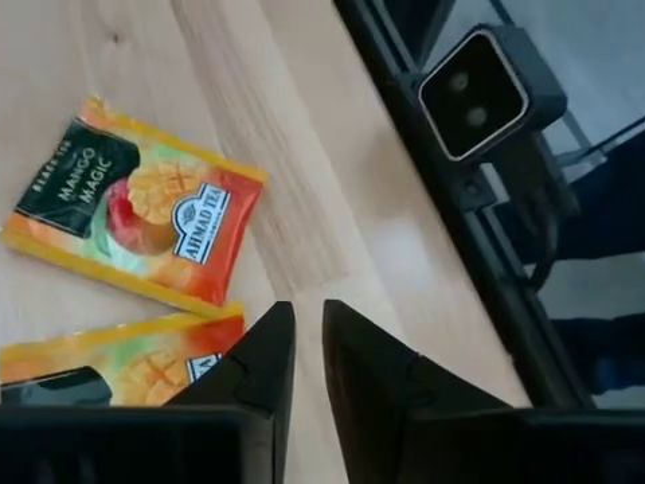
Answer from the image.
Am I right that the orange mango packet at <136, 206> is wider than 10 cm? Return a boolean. false
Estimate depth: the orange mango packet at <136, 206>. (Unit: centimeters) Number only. 15.4
